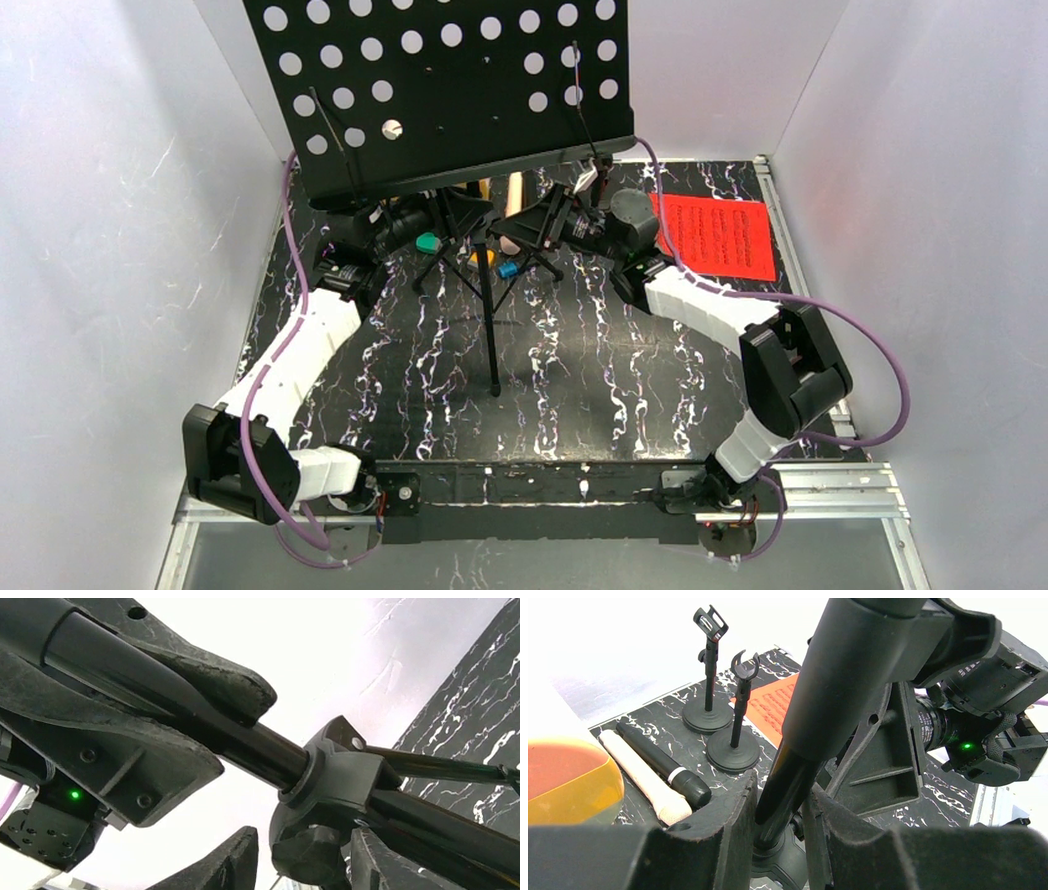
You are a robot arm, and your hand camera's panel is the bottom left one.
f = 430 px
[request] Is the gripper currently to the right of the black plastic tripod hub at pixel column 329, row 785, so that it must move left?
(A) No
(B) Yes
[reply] A
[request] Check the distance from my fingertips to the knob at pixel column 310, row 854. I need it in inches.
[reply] 0.3 in
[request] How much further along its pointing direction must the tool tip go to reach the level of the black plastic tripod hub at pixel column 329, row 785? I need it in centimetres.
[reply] 1.5 cm
